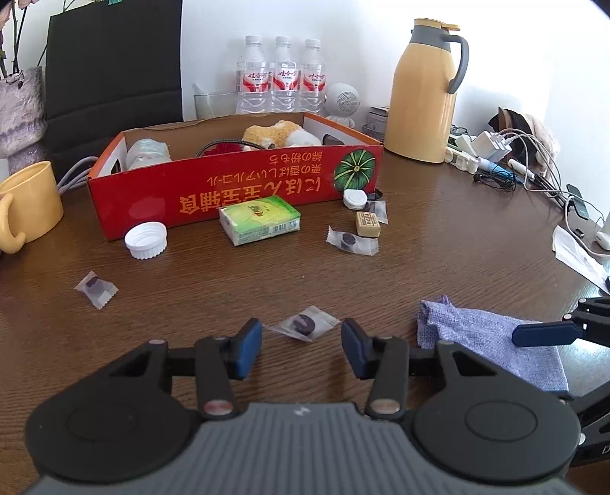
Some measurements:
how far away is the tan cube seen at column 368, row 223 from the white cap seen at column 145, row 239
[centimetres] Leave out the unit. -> 21.3
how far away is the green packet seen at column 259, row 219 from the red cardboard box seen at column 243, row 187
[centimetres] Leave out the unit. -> 4.9
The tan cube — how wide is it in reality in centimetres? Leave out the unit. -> 2.6
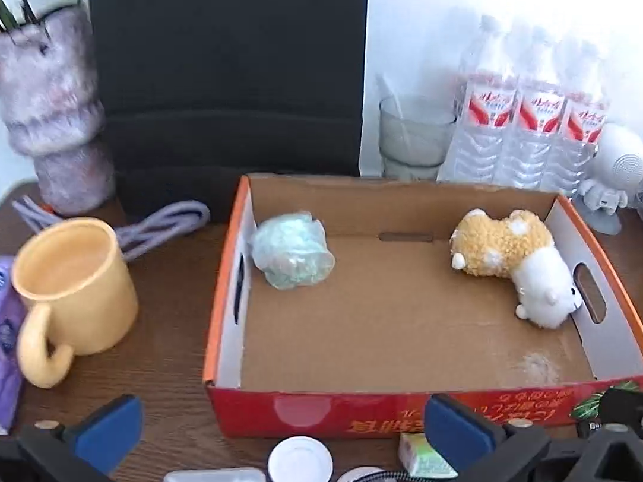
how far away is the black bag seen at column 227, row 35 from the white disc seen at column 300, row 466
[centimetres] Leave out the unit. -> 34.6
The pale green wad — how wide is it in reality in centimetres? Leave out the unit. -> 6.5
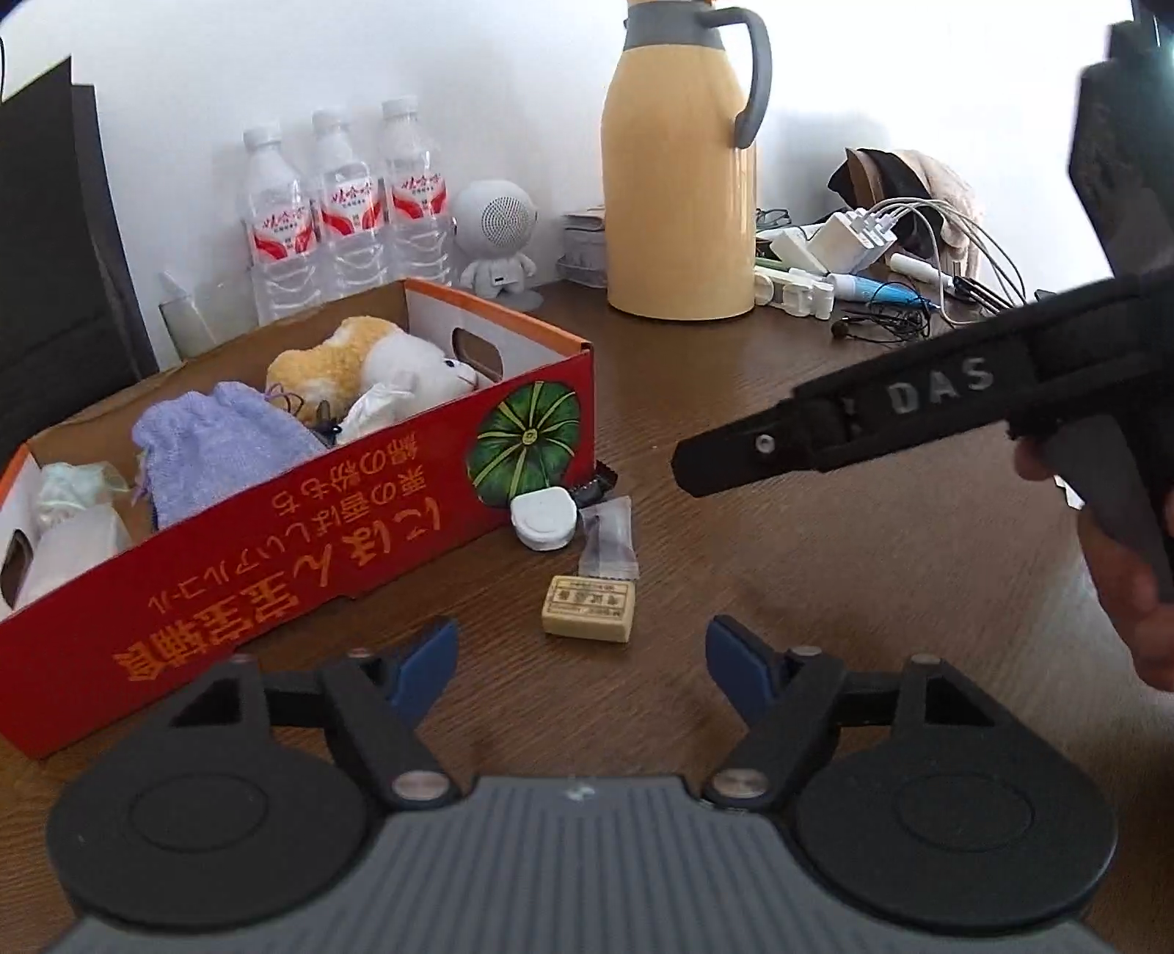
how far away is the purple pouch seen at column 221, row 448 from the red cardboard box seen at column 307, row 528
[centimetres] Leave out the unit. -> 9.6
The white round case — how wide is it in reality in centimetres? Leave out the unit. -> 2.8
